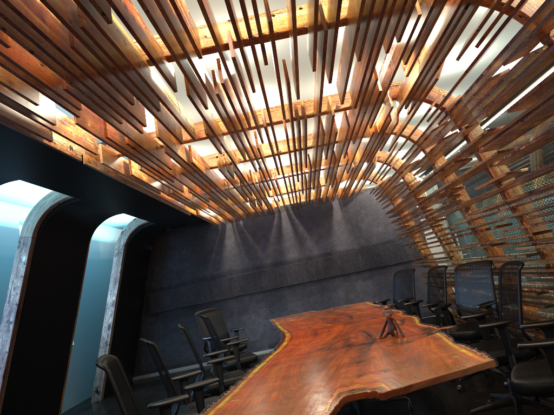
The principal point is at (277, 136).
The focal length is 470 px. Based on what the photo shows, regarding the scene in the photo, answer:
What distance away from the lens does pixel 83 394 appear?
29.9 feet

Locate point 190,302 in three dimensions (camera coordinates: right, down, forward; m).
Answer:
(-1.96, 3.75, 10.70)

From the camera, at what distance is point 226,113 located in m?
4.09

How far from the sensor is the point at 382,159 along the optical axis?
315 inches

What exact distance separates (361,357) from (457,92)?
15.2 ft

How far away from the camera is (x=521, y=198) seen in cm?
417

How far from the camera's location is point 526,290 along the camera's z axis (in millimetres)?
4923

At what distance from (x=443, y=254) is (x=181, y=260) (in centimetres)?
595

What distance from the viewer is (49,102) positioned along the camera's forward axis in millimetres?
3563

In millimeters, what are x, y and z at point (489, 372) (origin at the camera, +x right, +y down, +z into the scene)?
(1731, 1928, 3868)

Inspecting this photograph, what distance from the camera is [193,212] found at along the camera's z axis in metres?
8.80

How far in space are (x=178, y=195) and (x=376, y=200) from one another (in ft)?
18.4

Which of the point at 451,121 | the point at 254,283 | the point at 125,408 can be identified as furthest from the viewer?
the point at 254,283

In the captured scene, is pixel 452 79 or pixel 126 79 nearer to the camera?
pixel 126 79

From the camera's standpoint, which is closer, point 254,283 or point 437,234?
point 437,234

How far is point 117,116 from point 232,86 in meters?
0.97

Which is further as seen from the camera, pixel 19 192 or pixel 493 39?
pixel 19 192

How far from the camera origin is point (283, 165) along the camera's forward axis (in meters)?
9.33

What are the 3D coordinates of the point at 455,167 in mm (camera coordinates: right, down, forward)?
(2036, 353, 5420)

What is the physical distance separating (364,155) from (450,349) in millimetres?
3972

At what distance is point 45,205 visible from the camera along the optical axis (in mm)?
6447

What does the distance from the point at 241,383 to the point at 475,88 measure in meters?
3.06

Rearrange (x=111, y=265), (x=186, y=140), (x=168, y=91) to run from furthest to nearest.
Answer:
(x=111, y=265) > (x=186, y=140) > (x=168, y=91)
